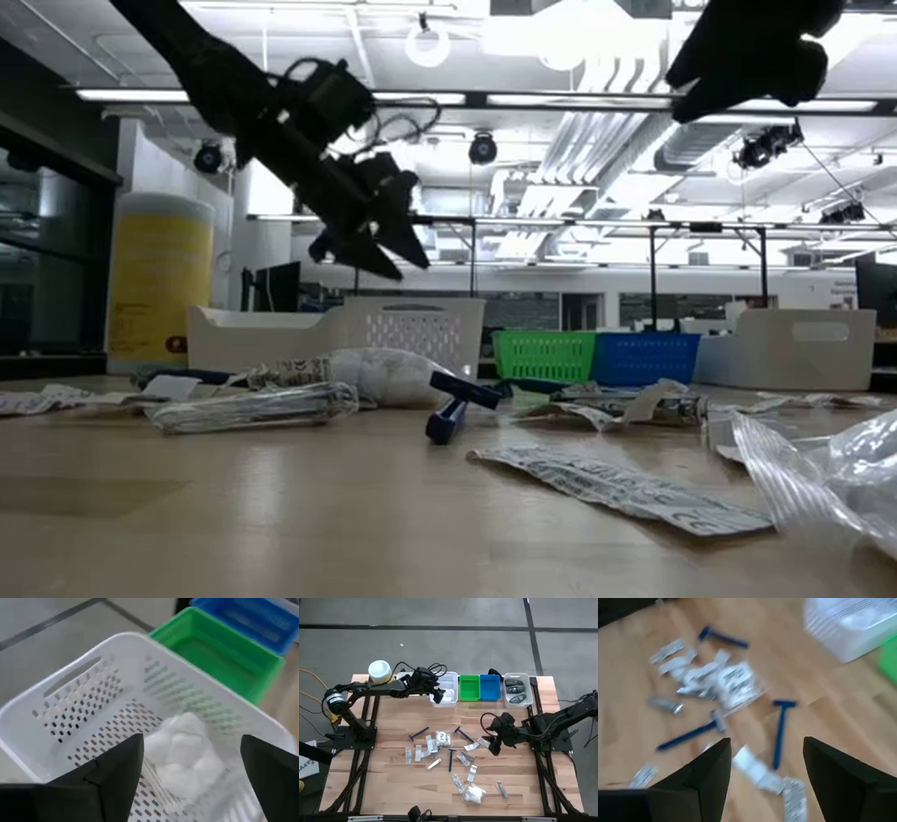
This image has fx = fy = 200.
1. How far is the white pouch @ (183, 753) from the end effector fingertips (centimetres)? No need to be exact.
6
